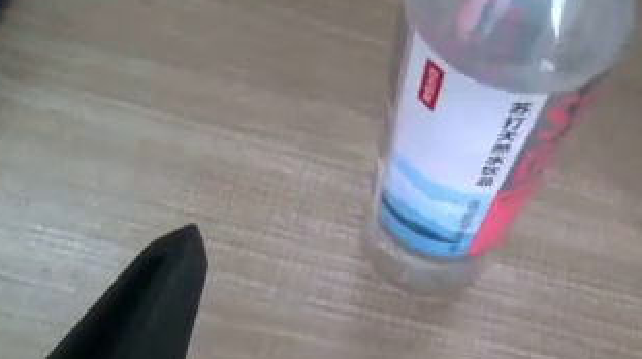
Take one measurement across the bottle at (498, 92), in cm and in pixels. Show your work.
Actual size ≈ 5.1 cm
Edges: (393, 69), (580, 110)
Apparent size = √((580 − 393)² + (110 − 69)²) = 191 px
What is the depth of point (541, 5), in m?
0.15
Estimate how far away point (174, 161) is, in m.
0.31
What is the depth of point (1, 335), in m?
0.27
